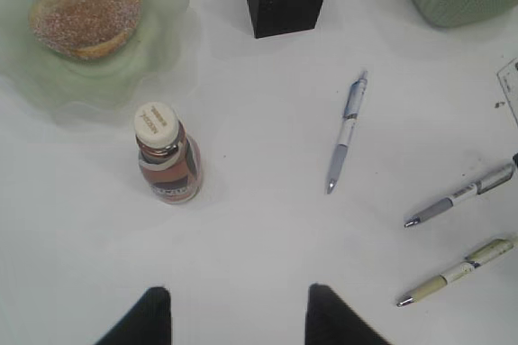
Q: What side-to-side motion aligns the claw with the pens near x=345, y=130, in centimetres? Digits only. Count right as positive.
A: 12.2
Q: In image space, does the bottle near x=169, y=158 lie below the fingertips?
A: no
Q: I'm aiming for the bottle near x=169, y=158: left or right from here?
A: left
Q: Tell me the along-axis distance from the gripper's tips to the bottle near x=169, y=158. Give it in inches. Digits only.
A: 9.5
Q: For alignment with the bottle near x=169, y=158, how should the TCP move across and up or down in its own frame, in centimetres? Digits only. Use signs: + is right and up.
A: [-5.2, -2.2]
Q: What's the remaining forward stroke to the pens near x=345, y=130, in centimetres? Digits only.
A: 38.1
